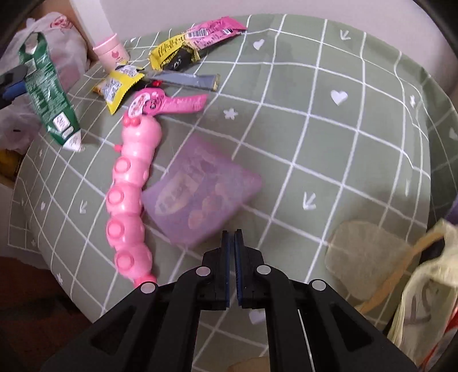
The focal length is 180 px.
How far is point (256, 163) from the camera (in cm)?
15.0
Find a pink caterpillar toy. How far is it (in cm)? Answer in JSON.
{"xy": [129, 195], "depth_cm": 12.8}
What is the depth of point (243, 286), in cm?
7.1
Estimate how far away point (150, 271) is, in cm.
12.1
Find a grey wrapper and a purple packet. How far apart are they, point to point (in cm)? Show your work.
Grey wrapper: at (186, 80), depth: about 17.2 cm
Purple packet: at (200, 195), depth: about 13.4 cm
Difference across the image: about 13.5 cm
Depth difference = 17.2 - 13.4 = 3.8 cm
Distance = sqrt(difference across the image^2 + depth difference^2) = sqrt(13.5^2 + 3.8^2) = 14.0 cm
